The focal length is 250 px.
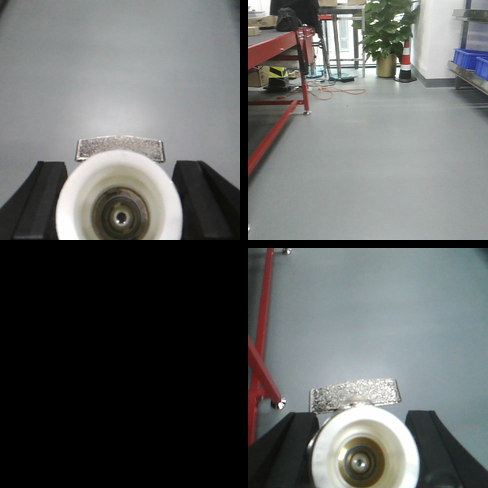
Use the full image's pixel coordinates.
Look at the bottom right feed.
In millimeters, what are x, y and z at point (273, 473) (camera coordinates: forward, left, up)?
(108, 41, -45)

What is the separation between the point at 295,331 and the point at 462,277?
127.0cm

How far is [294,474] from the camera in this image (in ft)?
0.35

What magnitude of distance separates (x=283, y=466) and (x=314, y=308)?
63.70 inches

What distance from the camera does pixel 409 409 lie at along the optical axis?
1.27 metres

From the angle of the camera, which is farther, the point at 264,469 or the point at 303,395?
the point at 303,395

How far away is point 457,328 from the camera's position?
5.210 feet

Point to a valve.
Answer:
[364,440]

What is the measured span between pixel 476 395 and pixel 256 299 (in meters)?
1.49

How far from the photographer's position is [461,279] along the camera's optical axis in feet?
5.99

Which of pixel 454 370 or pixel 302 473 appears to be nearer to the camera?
pixel 302 473

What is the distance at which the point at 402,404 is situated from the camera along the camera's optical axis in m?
1.28

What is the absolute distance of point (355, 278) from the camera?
5.888ft

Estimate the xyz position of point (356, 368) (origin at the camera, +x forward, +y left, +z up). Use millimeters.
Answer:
(1389, 66, -4)

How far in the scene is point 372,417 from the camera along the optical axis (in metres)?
0.12

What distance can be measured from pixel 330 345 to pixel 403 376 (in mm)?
464

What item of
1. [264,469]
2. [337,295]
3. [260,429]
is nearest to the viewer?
[264,469]

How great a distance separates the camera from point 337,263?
73.83 inches
